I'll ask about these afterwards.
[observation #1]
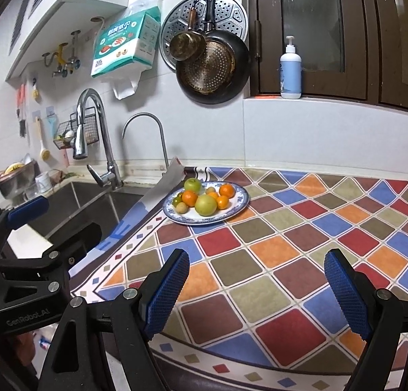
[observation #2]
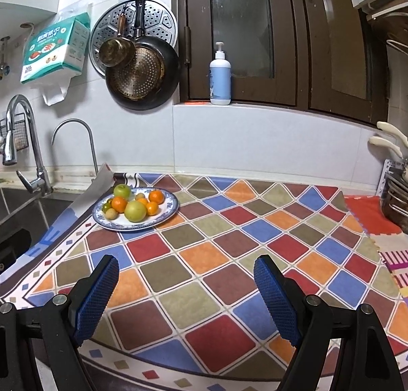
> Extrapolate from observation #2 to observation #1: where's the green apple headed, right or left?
right
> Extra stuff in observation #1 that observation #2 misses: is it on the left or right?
left
